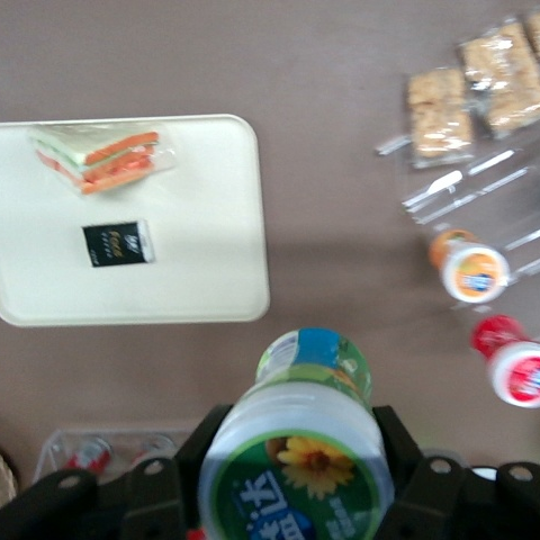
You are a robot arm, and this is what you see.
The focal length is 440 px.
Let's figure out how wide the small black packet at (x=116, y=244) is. 0.050 m.
